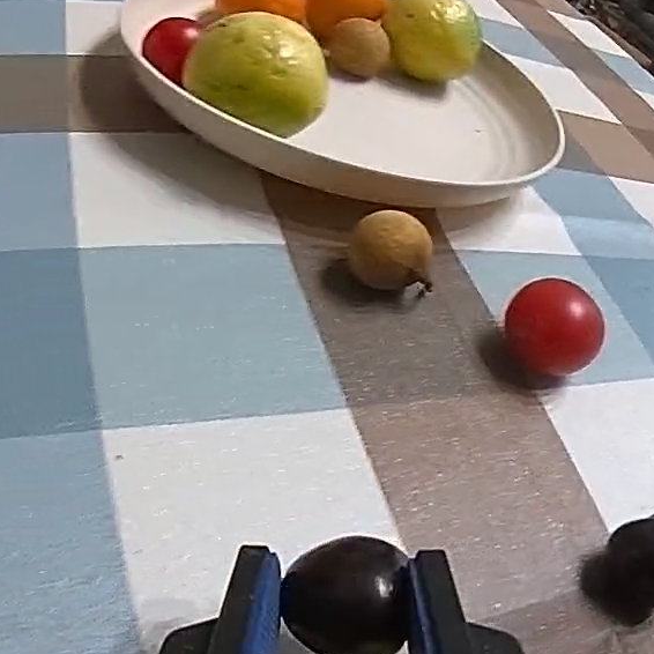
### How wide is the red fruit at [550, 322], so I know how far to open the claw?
31 mm

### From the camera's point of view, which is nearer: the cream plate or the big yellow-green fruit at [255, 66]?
the big yellow-green fruit

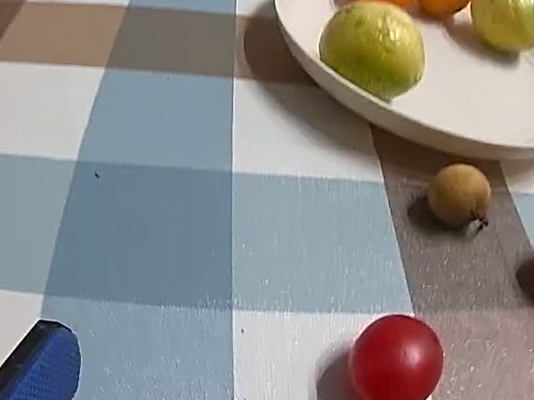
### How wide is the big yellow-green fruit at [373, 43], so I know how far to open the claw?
48 mm

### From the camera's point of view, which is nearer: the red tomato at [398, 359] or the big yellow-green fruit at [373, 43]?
the red tomato

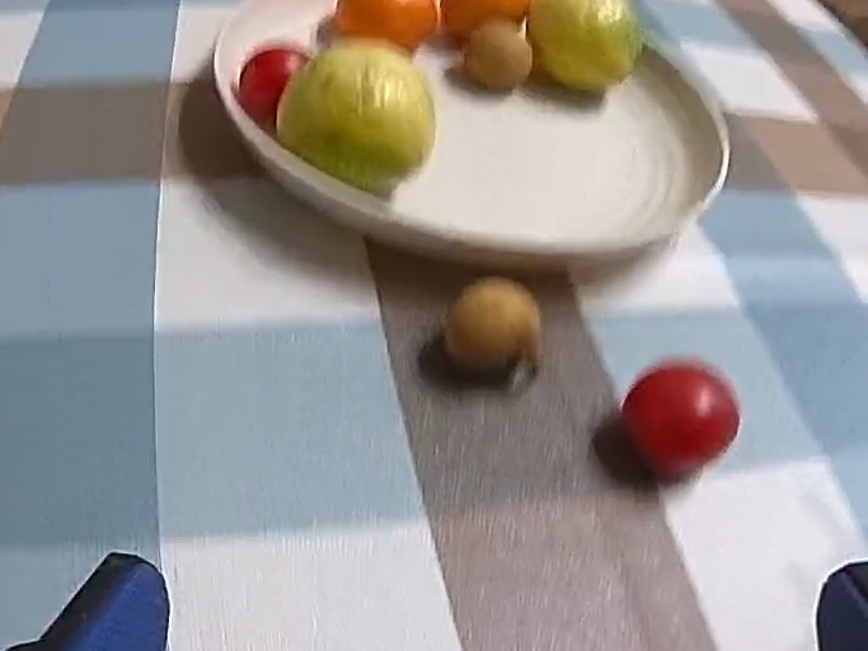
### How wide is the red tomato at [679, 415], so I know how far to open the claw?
30 mm

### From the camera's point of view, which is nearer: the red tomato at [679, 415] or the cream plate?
the red tomato

